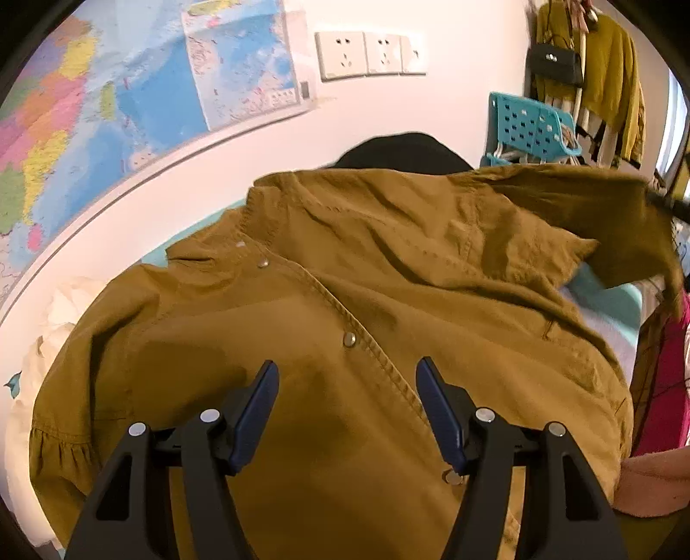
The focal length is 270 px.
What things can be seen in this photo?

Brown garment, map, wall sockets, turquoise plastic item, hanging clothes, black bag, gripper fingers.

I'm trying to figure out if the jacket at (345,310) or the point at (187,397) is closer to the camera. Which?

the point at (187,397)

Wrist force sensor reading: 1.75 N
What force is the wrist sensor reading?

The wrist force sensor reads 1.75 N.

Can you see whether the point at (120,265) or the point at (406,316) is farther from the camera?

the point at (120,265)

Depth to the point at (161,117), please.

204 mm

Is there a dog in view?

No.

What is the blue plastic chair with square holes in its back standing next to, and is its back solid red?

Hanging clothes; its back is turquoise with holes, not solid red.

